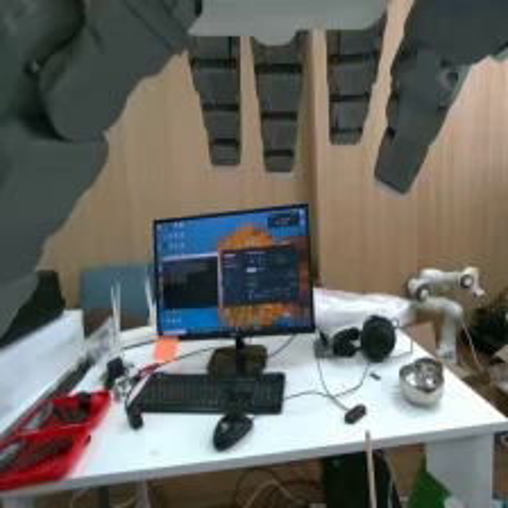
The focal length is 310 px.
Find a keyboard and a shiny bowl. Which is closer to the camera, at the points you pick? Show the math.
Keyboard: pixel (250, 393), depth ≈ 88.1 cm
Shiny bowl: pixel (422, 382), depth ≈ 79.7 cm
Compare the depths: 79.7 < 88.1
Closer to the camera: shiny bowl
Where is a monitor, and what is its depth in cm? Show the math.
Pixel: (234, 273)
Edges: (157, 276), (309, 269)
Apparent span = √((309 − 157)² + (276 − 269)²) = 152 px
True span ≈ 52.2 cm
Depth = focal length × true span / apparent span = 310 × 52.2 / 152 = 106.5 cm
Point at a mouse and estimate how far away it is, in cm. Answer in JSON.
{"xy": [232, 427], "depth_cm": 73.2}
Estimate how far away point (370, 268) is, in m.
2.559
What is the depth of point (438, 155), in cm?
260.8
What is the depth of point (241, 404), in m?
0.841
